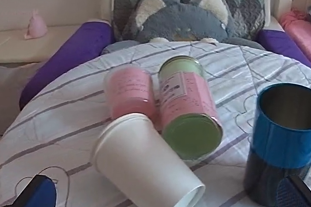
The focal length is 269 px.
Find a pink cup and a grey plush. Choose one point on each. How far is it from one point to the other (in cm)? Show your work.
Pink cup: at (129, 91), depth ≈ 31.3 cm
Grey plush: at (180, 21), depth ≈ 97.0 cm
Difference in the image plane ≈ 29.8 cm
Depth difference = 97.0 − 31.3 = 65.7 cm
Straight-line distance = √(difference in the image plane² + depth difference²) = √(29.8² + 65.7²) = 72.1 cm
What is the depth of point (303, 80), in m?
0.429
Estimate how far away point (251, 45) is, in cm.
91.6
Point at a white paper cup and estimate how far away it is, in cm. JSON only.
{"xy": [147, 166], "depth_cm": 21.6}
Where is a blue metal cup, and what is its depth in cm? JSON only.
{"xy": [286, 141], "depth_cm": 18.5}
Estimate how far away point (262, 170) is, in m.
0.215
